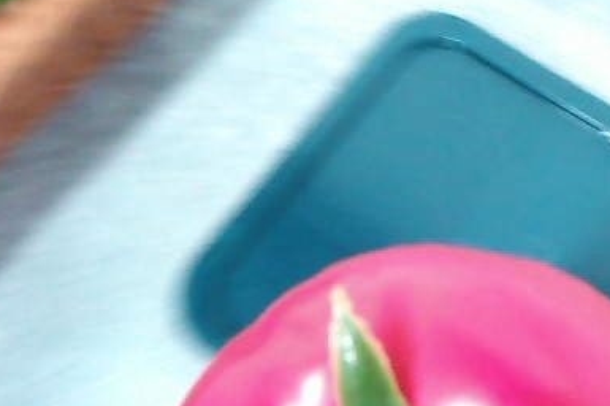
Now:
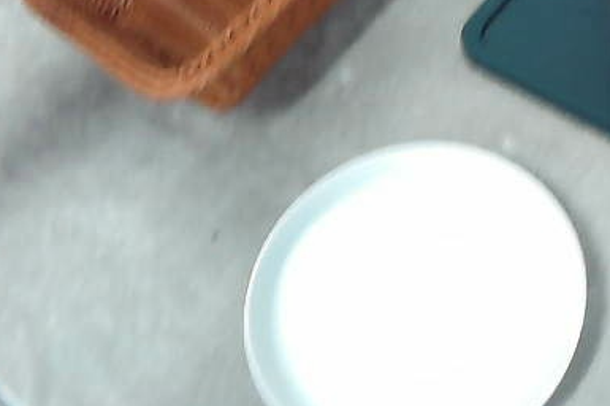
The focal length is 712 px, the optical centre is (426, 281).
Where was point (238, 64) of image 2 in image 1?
out of view
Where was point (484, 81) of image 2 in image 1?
hidden
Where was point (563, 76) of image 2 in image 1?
hidden
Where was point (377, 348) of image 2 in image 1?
out of view
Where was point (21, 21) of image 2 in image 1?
out of view
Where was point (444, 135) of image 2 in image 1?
out of view
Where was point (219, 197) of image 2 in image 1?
out of view
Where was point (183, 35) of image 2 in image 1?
out of view
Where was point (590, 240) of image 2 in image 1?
out of view
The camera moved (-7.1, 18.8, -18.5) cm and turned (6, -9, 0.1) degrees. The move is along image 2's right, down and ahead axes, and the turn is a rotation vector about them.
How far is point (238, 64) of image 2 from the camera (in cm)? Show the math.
Match in image 1: out of view, so can't triangulate
Depth: about 44.5 cm
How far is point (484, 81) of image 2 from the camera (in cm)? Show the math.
Match in image 1: hidden, so can't triangulate
Depth: about 44.5 cm
